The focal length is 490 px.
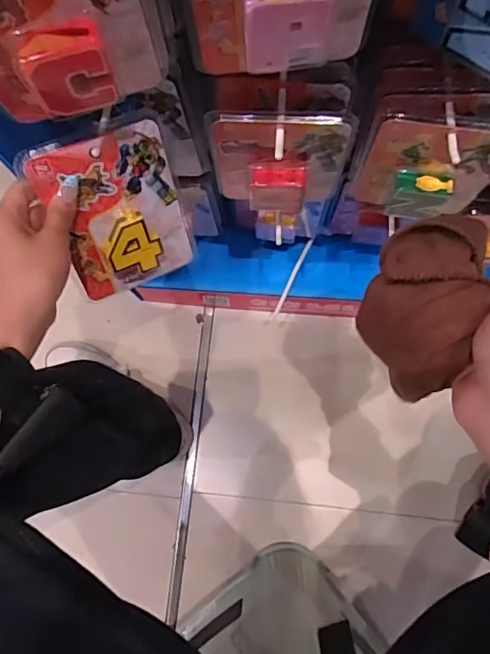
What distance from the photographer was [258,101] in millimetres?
413

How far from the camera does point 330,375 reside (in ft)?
2.501

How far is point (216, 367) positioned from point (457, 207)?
42.4cm

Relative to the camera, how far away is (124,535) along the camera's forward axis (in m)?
0.717

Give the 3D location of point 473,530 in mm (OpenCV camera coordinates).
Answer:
(149, 133, 324)

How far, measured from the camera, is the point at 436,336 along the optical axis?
35.5cm

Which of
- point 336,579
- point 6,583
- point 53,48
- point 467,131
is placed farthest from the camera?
point 336,579

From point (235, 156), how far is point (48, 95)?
0.169m

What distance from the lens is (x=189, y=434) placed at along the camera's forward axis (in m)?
0.750

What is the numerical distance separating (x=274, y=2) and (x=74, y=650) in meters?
0.424

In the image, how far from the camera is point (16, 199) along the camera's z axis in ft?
1.259

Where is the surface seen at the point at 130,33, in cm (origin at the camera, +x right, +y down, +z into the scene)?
(-7.3, -18.6, 31.2)

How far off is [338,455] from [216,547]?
0.726 feet

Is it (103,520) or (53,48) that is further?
(103,520)

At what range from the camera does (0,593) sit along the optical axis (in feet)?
1.089

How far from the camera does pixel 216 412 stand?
0.759 metres

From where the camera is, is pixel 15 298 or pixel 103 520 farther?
pixel 103 520

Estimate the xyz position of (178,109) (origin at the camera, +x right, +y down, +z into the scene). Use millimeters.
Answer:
(-58, -189, 429)

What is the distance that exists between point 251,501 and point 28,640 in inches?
17.22

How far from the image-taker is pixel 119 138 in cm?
39.5

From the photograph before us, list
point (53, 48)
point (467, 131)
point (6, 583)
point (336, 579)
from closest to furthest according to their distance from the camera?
1. point (53, 48)
2. point (6, 583)
3. point (467, 131)
4. point (336, 579)

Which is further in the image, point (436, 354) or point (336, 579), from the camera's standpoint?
point (336, 579)

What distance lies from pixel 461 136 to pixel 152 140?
24.6 cm
